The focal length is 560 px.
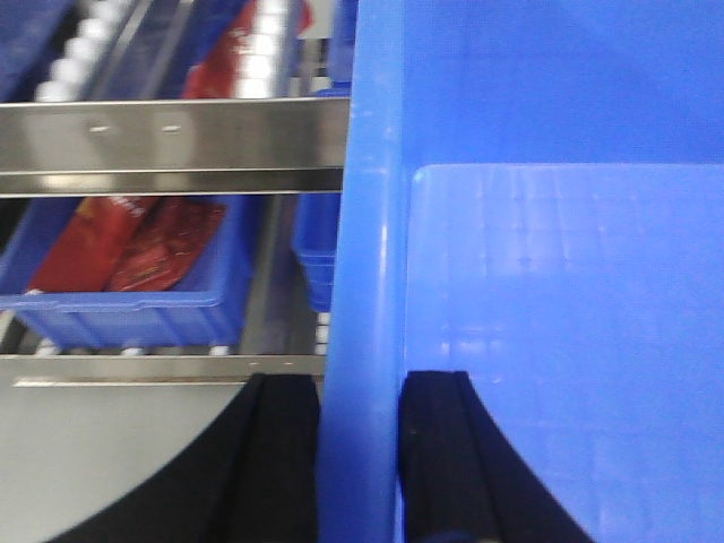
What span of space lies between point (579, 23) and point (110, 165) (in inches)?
13.88

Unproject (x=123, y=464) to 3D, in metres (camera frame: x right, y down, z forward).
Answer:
(-0.399, 0.386, 0.996)

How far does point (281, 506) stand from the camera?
0.247ft

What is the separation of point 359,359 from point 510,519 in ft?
0.162

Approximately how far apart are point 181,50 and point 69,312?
48.5cm

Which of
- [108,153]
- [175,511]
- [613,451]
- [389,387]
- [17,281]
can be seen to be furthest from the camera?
[17,281]

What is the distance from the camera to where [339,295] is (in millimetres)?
132

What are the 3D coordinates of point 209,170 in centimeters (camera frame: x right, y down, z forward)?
(-11.0, -6.0, 44.2)

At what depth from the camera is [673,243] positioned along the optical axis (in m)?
0.307

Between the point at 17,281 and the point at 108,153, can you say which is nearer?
the point at 108,153

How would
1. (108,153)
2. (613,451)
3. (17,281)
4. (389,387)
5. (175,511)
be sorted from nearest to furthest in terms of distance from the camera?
1. (175,511)
2. (389,387)
3. (613,451)
4. (108,153)
5. (17,281)

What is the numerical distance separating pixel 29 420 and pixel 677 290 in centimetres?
113.2

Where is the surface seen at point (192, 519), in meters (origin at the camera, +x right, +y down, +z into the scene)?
(-0.019, 0.033, 0.067)

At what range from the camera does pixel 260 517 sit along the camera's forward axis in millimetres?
73

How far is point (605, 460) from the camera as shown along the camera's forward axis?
25.5 cm

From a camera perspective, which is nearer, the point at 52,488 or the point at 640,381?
the point at 640,381

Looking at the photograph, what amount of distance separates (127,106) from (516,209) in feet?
0.917

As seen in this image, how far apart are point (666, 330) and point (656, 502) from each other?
83 mm

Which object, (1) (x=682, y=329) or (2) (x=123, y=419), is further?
(2) (x=123, y=419)

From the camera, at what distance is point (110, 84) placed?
1.533ft

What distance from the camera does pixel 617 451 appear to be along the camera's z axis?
0.842 feet

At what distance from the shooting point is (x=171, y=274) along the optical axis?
84.5 cm

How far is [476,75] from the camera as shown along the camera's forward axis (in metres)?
0.284
